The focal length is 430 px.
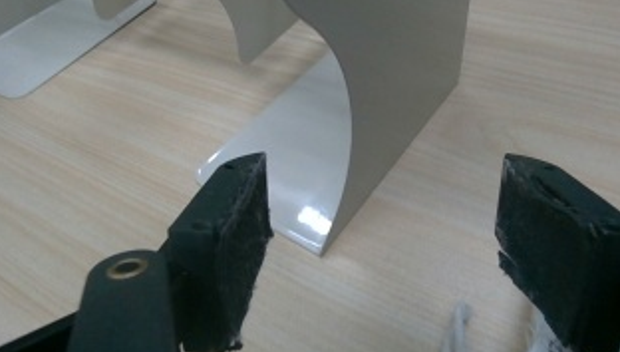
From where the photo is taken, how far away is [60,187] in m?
0.231

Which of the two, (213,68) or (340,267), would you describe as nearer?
(340,267)

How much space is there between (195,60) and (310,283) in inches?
7.29

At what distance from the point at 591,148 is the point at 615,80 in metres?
0.062

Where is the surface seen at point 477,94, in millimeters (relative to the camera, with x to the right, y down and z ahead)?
(96, -47, 238)

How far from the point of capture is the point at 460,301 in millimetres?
161

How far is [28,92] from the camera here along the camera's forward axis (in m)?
0.292

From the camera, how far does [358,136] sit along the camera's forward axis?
0.170 meters

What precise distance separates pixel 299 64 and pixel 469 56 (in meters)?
0.109

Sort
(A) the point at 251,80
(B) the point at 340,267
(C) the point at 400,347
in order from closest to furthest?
(C) the point at 400,347 → (B) the point at 340,267 → (A) the point at 251,80

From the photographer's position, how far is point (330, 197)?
20.4 centimetres

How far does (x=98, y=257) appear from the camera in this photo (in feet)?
0.655

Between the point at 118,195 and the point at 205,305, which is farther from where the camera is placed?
the point at 118,195

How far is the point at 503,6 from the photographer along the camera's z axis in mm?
297

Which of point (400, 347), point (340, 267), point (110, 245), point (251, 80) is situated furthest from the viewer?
point (251, 80)

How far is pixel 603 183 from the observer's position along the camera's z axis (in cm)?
18.9

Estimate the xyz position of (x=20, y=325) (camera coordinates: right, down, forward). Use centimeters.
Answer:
(-11.4, 5.9, 18.4)

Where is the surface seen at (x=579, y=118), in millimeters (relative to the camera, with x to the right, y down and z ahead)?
(144, -31, 217)

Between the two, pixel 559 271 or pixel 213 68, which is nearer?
pixel 559 271

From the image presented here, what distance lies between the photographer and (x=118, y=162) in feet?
0.783

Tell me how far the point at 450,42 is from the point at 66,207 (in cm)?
20.9

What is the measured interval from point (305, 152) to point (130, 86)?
134 millimetres

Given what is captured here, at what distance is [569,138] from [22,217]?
0.897 ft
